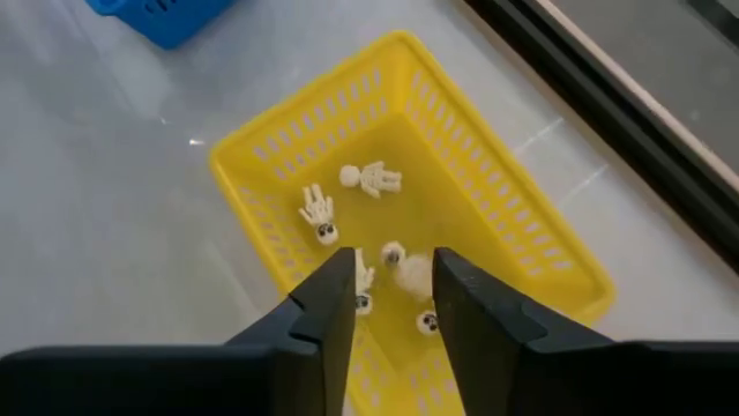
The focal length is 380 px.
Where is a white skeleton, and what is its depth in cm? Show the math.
Position in the image: (378, 179)
Opposite edges: (342, 184), (401, 176)
Size in pixels = sqrt((401 - 342)^2 + (184 - 176)^2) = 60 px
Actual size ≈ 3.3 cm
Depth = focal length * actual size / size in pixels = 380 * 3.3 / 60 = 20.9 cm
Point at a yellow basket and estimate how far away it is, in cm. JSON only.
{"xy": [386, 111], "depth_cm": 21.4}
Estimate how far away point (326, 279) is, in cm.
8.4
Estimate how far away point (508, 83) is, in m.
0.231
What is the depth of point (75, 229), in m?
0.229
